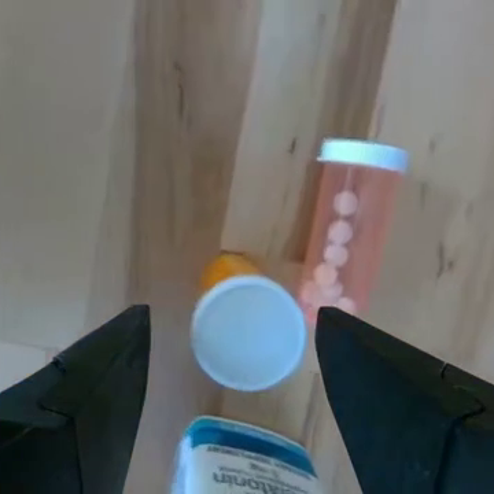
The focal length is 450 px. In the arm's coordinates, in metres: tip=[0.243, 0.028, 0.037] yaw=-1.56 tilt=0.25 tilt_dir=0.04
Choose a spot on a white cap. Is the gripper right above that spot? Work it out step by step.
White cap: pixel (246, 334)
Where the gripper would land: (242, 326)
Offset right in the picture ≈ 0.001 m
Offset up in the picture ≈ -0.002 m
Picture right, in the arm's axes = (cos(yaw), sin(yaw)) = (cos(-1.56), sin(-1.56)) = (0.011, -1.000)
Picture up, in the arm's axes = (-sin(yaw), cos(yaw)) = (1.000, 0.011)
Move = offset right × picture right + offset up × picture up = 0.001 × (0.011, -1.000) + (-0.002) × (1.000, 0.011) = (-0.002, -0.001) m
New position = tip + move = (0.243, 0.028) + (-0.002, -0.001) = (0.241, 0.027) m
Distance to move = √((-0.002)² + (-0.001)²) = 0.002 m
Lined up (within 0.02 m)? 0.002 < 0.02, so yes
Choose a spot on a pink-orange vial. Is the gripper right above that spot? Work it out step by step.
Pink-orange vial: pixel (342, 233)
Where the gripper would land: (242, 326)
Offset right in the picture ≈ 0.039 m
Offset up in the picture ≈ 0.021 m
Picture right, in the arm's axes = (cos(yaw), sin(yaw)) = (cos(-1.56), sin(-1.56)) = (0.011, -1.000)
Picture up, in the arm's axes = (-sin(yaw), cos(yaw)) = (1.000, 0.011)
Move = offset right × picture right + offset up × picture up = 0.039 × (0.011, -1.000) + 0.021 × (1.000, 0.011) = (0.021, -0.039) m
New position = tip + move = (0.243, 0.028) + (0.021, -0.039) = (0.264, -0.011) m
Distance to move = √(0.021² + (-0.039)²) = 0.044 m
Lined up (within 0.02 m)? 0.044 ≥ 0.02, so no
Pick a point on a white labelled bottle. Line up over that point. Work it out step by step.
White labelled bottle: pixel (239, 460)
Where the gripper would land: (242, 326)
Offset right in the picture ≈ 0.001 m
Offset up in the picture ≈ -0.052 m
Picture right, in the arm's axes = (cos(yaw), sin(yaw)) = (cos(-1.56), sin(-1.56)) = (0.011, -1.000)
Picture up, in the arm's axes = (-sin(yaw), cos(yaw)) = (1.000, 0.011)
Move = offset right × picture right + offset up × picture up = 0.001 × (0.011, -1.000) + (-0.052) × (1.000, 0.011) = (-0.052, -0.002) m
New position = tip + move = (0.243, 0.028) + (-0.052, -0.002) = (0.191, 0.026) m
Distance to move = √((-0.052)² + (-0.002)²) = 0.052 m
Lined up before the move (within 0.02 m)? 0.052 ≥ 0.02, so no
